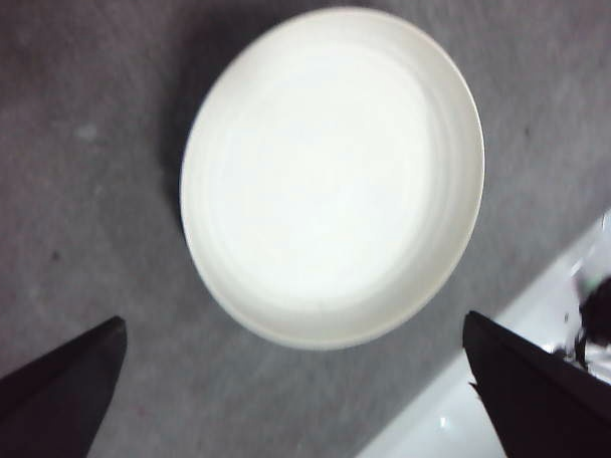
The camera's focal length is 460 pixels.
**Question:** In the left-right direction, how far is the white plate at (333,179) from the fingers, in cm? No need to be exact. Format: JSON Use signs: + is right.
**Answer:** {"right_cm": 2}

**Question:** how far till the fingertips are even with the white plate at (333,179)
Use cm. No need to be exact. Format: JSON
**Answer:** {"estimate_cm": 18}

